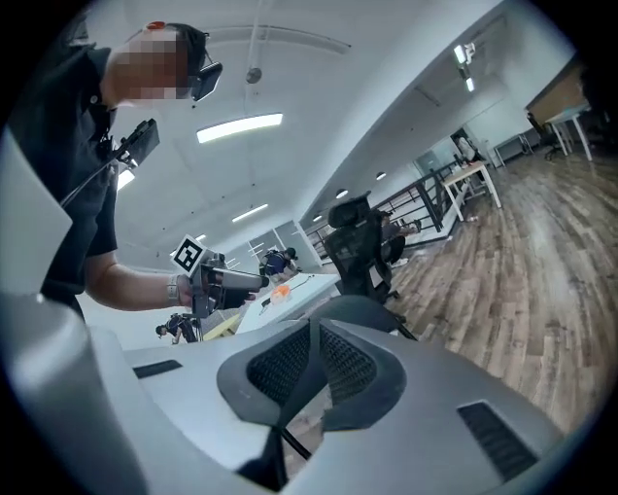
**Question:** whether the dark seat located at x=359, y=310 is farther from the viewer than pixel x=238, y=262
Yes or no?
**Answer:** no

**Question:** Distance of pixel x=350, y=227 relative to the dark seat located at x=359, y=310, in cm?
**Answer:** 59.0cm

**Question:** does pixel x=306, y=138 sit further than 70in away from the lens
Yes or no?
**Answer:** yes

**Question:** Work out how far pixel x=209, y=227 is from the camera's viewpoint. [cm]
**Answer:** 453.1cm

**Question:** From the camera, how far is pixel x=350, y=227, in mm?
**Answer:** 879mm

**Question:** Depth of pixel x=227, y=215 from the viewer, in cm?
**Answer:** 473.2cm

